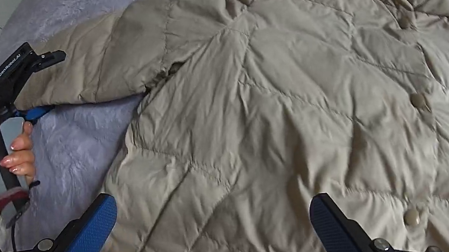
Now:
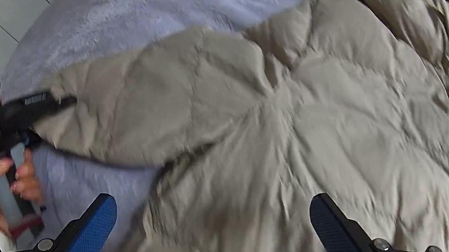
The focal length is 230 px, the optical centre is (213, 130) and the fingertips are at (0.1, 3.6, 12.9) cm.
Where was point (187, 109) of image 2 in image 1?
[162, 41]
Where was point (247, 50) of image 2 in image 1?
out of view
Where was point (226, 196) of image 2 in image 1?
[194, 100]
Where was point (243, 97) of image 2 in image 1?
[208, 27]
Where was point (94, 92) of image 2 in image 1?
[82, 48]
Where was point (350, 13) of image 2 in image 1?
out of view
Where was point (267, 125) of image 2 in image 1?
[227, 43]
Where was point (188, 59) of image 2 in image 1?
[162, 7]
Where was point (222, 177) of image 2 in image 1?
[190, 85]
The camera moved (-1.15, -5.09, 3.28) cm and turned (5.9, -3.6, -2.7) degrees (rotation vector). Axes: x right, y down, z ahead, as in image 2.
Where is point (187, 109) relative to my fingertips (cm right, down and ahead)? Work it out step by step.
In image 1: (162, 41)
Lens distortion: too large to triangulate
Estimated depth ~ 19.7 cm
Right of the camera = (x - centre x) * depth / focal length = (187 - 213) * 19.7 / 230 = -2.2 cm
Down from the camera = (y - centre y) * depth / focal length = (109 - 130) * 19.7 / 230 = -1.8 cm
Offset = (right, down, depth) - fingertips = (-2.2, -1.8, 19.7) - (0.1, 3.6, 12.9) = (-2.3, -5.4, 6.8) cm
Between the fingers? no
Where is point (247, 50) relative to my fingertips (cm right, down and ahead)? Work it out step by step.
In image 1: out of view, so can't triangulate
Estimated depth ~ 19.0 cm
Right of the camera ~ 3.0 cm
Down from the camera ~ -7.0 cm
Offset = (right, down, depth) - fingertips = (3.0, -7.0, 19.0) - (0.1, 3.6, 12.9) = (2.9, -10.6, 6.1) cm
Between the fingers? no
